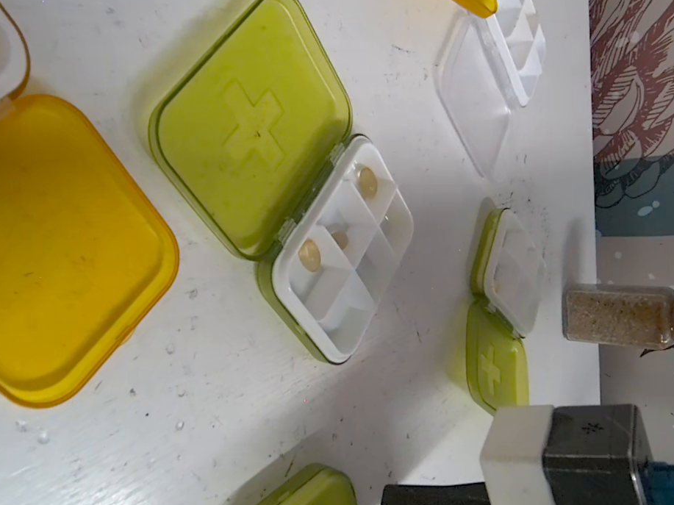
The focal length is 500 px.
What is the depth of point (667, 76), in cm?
53.9
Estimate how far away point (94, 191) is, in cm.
16.5
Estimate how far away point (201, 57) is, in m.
0.19
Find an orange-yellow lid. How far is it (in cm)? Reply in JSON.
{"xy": [21, 250], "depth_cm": 15.1}
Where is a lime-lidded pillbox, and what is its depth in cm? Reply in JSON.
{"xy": [286, 182], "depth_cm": 23.0}
